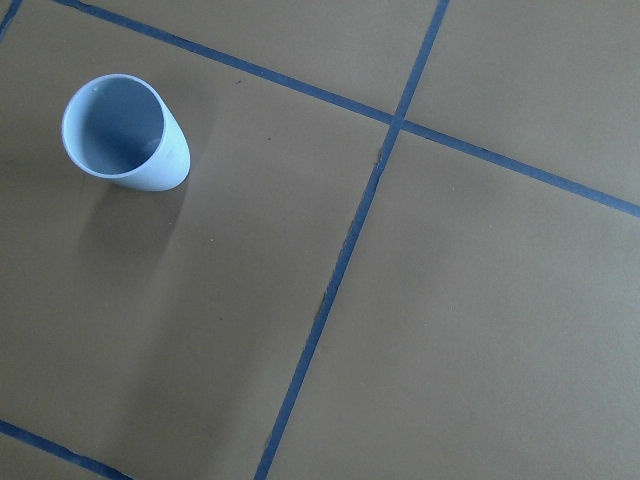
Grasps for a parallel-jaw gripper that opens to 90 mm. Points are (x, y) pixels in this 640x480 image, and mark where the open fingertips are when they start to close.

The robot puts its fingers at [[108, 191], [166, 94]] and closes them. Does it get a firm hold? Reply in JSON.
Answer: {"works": true}

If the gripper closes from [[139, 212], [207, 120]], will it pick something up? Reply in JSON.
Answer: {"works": false, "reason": "slips"}

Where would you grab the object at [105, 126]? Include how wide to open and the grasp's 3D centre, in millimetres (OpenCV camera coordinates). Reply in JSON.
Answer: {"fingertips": [[92, 181], [166, 94]], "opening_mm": 90, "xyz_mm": [-152, -80, 366]}

